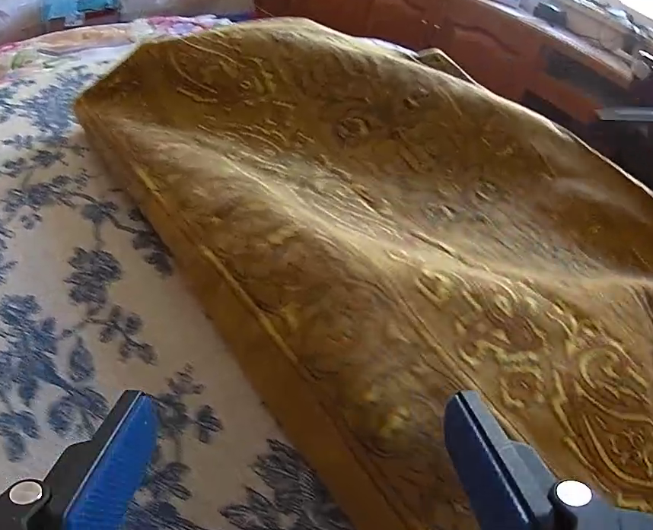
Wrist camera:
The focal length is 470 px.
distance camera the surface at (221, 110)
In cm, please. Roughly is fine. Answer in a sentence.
The surface at (221, 110) has a depth from the camera of 23 centimeters.

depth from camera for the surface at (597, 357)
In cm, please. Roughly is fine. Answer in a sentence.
Relative to the camera, the surface at (597, 357) sits at a depth of 15 centimeters.

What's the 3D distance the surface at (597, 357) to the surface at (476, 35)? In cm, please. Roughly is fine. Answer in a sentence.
The straight-line distance between the surface at (597, 357) and the surface at (476, 35) is 135 centimeters.

